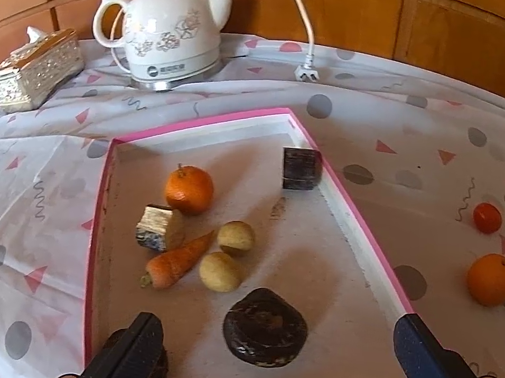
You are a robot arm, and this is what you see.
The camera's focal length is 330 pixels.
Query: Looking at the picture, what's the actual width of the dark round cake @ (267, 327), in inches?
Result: 1.8in
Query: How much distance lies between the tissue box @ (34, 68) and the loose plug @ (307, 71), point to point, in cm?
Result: 46.6cm
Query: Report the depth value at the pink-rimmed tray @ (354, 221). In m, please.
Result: 0.229m
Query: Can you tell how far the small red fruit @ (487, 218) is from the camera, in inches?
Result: 10.1in
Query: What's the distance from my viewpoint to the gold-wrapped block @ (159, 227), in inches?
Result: 8.4in
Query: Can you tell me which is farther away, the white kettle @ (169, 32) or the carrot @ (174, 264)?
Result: the white kettle
